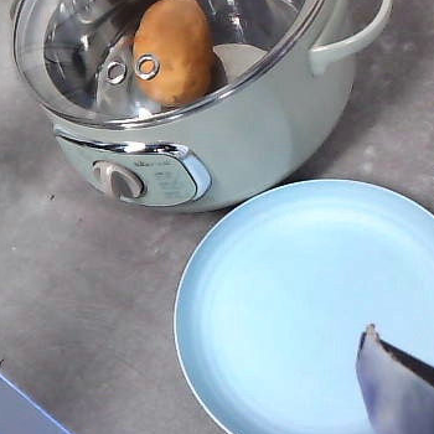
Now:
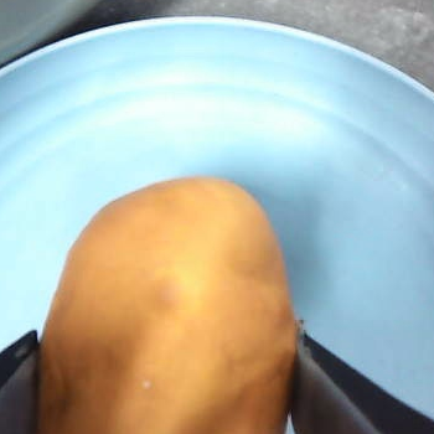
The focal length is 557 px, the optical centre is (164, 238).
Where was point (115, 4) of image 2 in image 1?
[299, 173]
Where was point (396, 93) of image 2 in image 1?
[411, 208]
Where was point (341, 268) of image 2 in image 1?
[389, 279]
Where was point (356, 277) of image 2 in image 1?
[396, 283]
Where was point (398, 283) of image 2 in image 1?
[414, 286]
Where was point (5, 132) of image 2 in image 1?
[251, 220]
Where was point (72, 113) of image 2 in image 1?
[278, 214]
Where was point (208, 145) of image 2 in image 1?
[334, 228]
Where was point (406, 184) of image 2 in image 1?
[419, 245]
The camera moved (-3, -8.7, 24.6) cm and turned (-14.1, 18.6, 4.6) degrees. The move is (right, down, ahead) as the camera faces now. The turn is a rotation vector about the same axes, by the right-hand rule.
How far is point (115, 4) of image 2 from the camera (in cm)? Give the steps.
Same point in image 1: (299, 173)
Lens distortion: small
Corrected for the turn = (299, 173) rotated by (14.1, -18.6, -4.6) degrees = (106, 25)
Shift in y = 25 - 4 = 21 px
Pixels from centre = 25 - 238 = -213 px
Depth = (focal length * move down - pixels from centre * move ahead) / shift = (557 * (-8.7) - (-213) * 24.6) / 21 = (-4845.9 - (-5239.8)) / 21 = 393.9 / 21 = 18.8 cm
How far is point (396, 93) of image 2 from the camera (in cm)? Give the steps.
Same point in image 1: (411, 208)
Lens distortion: small
Corrected for the turn = (411, 208) rotated by (14.1, -18.6, -4.6) degrees = (213, 61)
Shift in x = 213 - 396 = -183 px
Pixels from centre = 213 - 164 = 49 px
Depth = (focal length * move right - pixels from centre * move ahead) / shift = (557 * (-3) - 49 * 24.6) / (-183) = (-1671 - 1205.4) / (-183) = -2876.4 / (-183) = 15.7 cm
